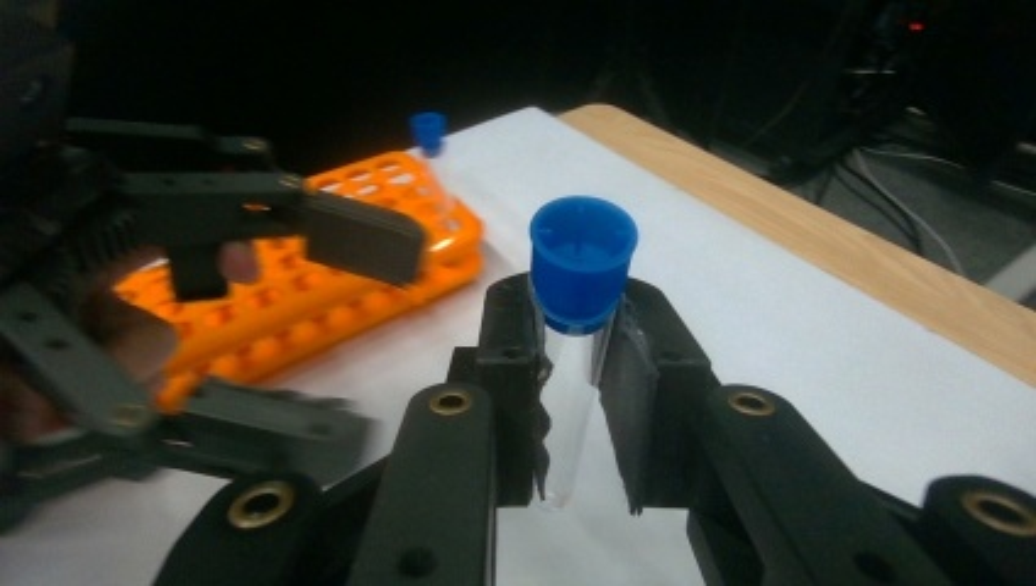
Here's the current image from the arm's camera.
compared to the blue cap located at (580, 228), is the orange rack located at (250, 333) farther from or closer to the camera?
Farther
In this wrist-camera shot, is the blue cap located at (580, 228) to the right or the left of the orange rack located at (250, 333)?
Right
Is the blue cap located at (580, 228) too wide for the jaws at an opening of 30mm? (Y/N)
N
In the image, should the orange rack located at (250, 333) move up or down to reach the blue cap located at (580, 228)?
Up
